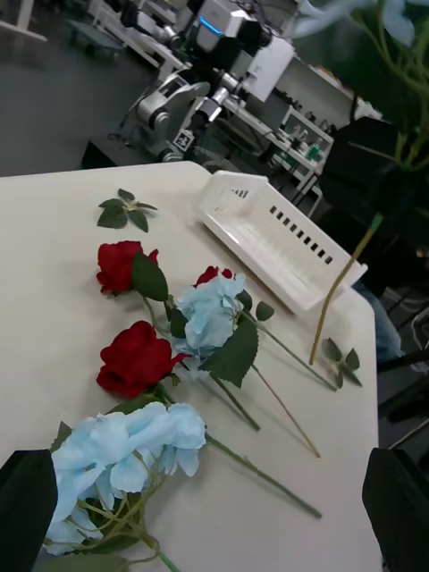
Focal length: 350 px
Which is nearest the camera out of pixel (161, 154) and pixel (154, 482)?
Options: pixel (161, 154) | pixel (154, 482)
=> pixel (154, 482)
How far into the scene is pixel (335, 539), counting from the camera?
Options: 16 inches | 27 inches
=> 16 inches
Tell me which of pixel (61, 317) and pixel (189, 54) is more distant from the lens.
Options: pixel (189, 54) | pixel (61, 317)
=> pixel (189, 54)
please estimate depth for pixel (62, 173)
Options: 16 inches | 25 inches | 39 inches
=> 25 inches
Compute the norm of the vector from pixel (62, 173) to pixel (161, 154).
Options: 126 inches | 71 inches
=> 71 inches
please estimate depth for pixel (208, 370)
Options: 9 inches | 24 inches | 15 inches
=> 15 inches
